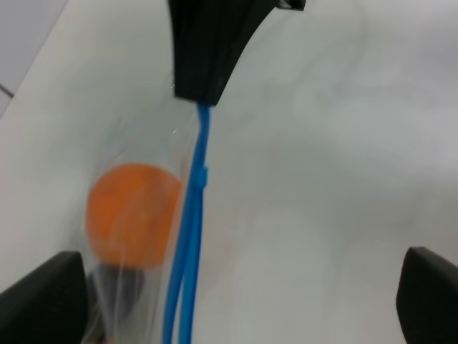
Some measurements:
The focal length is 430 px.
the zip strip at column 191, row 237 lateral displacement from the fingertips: left 1.5 inches
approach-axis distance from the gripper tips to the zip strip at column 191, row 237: 9.0 inches
